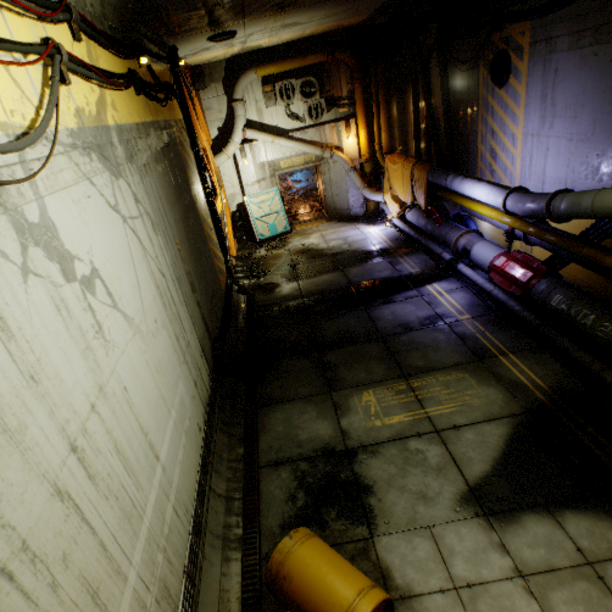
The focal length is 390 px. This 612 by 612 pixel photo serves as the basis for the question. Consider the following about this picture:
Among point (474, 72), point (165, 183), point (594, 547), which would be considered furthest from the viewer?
point (474, 72)

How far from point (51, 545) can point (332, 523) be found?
3.94 metres

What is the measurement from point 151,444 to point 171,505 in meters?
0.76

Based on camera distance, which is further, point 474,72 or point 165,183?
point 474,72

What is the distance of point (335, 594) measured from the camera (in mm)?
3895

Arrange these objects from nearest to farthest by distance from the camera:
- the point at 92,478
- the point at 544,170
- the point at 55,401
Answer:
the point at 55,401, the point at 92,478, the point at 544,170

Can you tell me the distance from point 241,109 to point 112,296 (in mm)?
13873

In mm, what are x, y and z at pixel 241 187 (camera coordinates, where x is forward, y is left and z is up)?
(17325, 2907, 5296)

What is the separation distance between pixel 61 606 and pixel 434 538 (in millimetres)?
4299

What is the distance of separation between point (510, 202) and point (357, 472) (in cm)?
671

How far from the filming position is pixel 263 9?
916 cm

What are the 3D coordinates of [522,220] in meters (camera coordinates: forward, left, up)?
(9.08, -4.76, 1.90)

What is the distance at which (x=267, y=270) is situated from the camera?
14.3 metres

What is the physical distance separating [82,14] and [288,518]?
7.21 metres

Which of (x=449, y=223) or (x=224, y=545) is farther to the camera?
(x=449, y=223)

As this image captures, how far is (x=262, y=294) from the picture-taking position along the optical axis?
491 inches

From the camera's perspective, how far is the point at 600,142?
7882 millimetres

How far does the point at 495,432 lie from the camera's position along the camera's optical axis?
633 centimetres

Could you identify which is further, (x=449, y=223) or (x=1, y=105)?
(x=449, y=223)

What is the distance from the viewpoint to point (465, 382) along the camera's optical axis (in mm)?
7432

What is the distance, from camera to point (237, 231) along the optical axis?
703 inches

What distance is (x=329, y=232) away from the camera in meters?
16.9

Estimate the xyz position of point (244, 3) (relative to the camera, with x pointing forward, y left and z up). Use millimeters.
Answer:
(8231, 1321, 6366)
